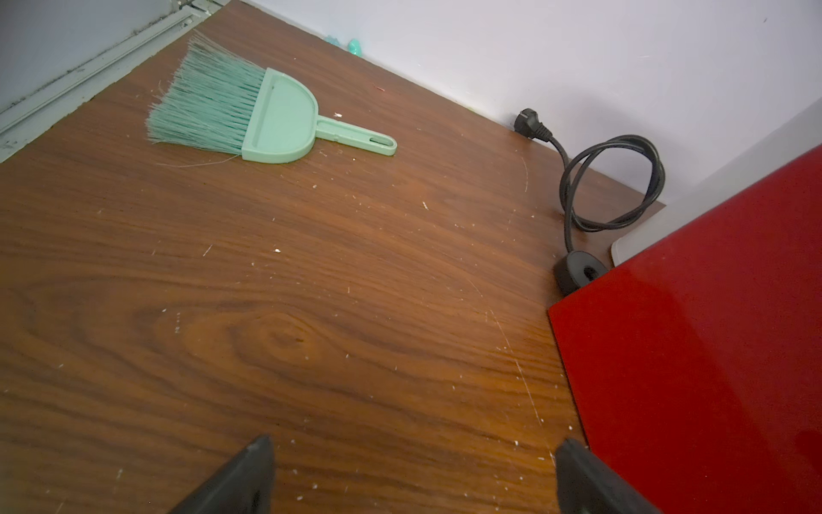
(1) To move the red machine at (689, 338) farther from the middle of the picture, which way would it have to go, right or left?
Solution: Right
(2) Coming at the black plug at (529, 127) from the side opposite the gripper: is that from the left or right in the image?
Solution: Right
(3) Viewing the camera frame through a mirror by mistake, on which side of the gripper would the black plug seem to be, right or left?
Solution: Left
